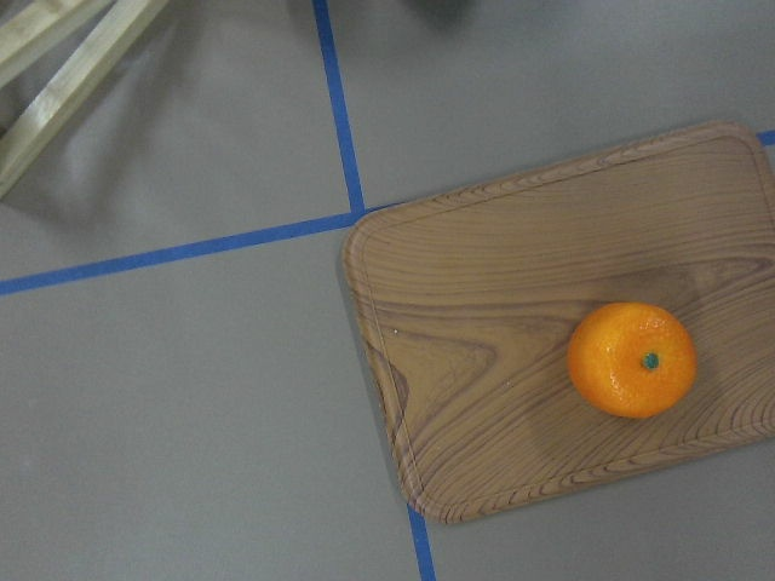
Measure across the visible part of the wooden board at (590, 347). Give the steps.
Real size ≈ 21.5 cm
Edges: (543, 169), (624, 475)
Size in the image = √((624 - 543)² + (475 - 169)²) = 317 px
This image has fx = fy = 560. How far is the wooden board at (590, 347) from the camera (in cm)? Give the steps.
Depth = focal length × real size / size in the image = 560 × 21.5 / 317 = 38.0 cm
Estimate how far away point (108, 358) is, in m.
0.40
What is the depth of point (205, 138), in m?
0.41
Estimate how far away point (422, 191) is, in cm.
40.3
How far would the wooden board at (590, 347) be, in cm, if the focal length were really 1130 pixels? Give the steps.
Depth = focal length × real size / size in the image = 1130 × 21.5 / 317 = 76.6 cm
